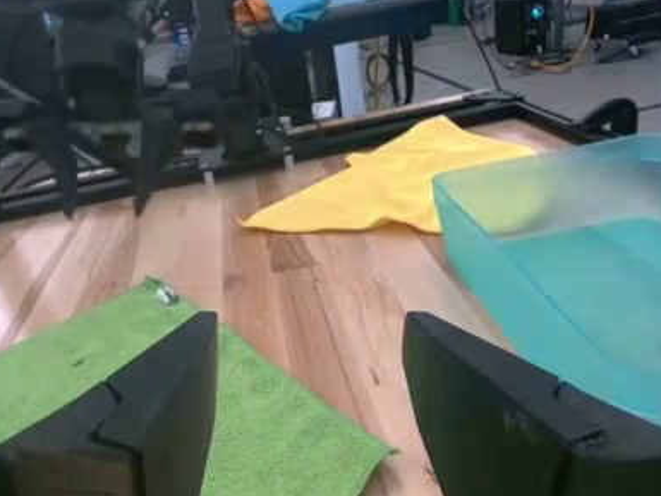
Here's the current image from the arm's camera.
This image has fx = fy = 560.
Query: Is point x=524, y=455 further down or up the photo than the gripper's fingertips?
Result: In the photo, point x=524, y=455 appears further down.
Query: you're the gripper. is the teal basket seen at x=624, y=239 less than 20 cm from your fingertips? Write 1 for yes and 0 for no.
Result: 0
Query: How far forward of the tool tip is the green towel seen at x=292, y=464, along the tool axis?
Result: That'd be 5.3 in.
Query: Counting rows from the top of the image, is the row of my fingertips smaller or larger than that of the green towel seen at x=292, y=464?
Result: The row number is smaller for the fingertips.
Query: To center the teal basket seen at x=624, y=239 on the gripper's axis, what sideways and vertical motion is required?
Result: The gripper should go 10.6 in right and 3.8 in down.
